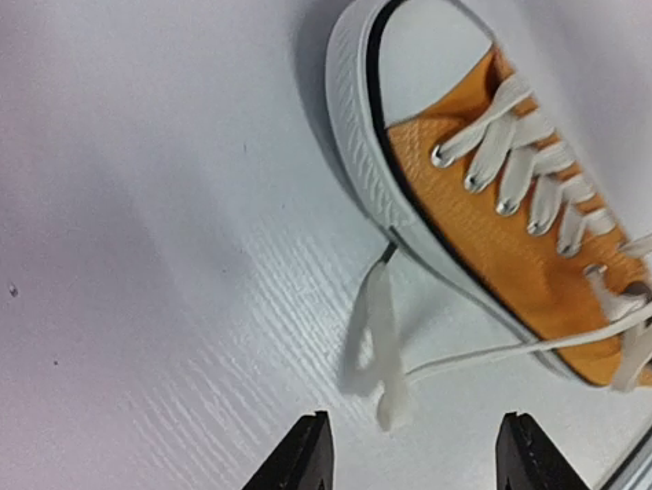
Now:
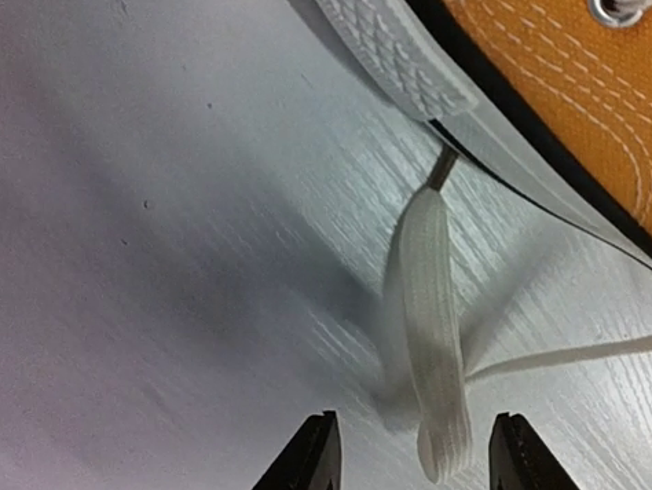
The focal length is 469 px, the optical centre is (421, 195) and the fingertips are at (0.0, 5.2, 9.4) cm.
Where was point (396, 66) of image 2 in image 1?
[382, 201]
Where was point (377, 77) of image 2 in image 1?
[367, 205]
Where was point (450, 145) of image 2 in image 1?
[394, 240]
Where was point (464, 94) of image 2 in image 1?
[410, 216]
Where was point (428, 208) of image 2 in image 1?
[381, 272]
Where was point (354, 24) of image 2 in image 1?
[367, 181]
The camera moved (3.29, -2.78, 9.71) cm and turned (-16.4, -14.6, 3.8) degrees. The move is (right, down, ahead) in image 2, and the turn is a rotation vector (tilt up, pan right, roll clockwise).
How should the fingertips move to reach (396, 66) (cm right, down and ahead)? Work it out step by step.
Match in image 1: (382, 201)
Lens distortion: small
Without the rotation = (382, 201) rotated by (16.4, 14.6, -3.8) degrees = (500, 61)
Shift in x = 500 - 396 = 104 px
Pixels from centre = 500 - 421 = 79 px
Depth = (focal length * move right - pixels from centre * move ahead) / shift = (469 * 3.29 - 79 * 9.71) / 104 = (1543.01 - 767.09) / 104 = 775.92 / 104 = 7.5 cm
Right of the camera = (x - centre x) * depth / focal length = (396 - 421) * 7.5 / 469 = -0.4 cm
Down from the camera = (y - centre y) * depth / focal length = (66 - 195) * 7.5 / 469 = -2.1 cm
Offset = (right, down, depth) - fingertips = (-0.4, -2.1, 7.5) - (0.0, 5.2, 9.4) = (-0.4, -7.3, -1.9) cm
Would closing now pinch that exact spot? no
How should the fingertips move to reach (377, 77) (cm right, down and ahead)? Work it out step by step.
Match in image 1: (367, 205)
Lens distortion: small
Without the rotation = (367, 205) rotated by (16.4, 14.6, -3.8) degrees = (484, 67)
Shift in x = 484 - 377 = 107 px
Pixels from centre = 484 - 421 = 63 px
Depth = (focal length * move right - pixels from centre * move ahead) / shift = (469 * 3.29 - 63 * 9.71) / 107 = (1543.01 - 611.73) / 107 = 931.28 / 107 = 8.7 cm
Right of the camera = (x - centre x) * depth / focal length = (377 - 421) * 8.7 / 469 = -0.8 cm
Down from the camera = (y - centre y) * depth / focal length = (77 - 195) * 8.7 / 469 = -2.2 cm
Offset = (right, down, depth) - fingertips = (-0.8, -2.2, 8.7) - (0.0, 5.2, 9.4) = (-0.8, -7.4, -0.7) cm
Would closing now pinch that exact spot? no
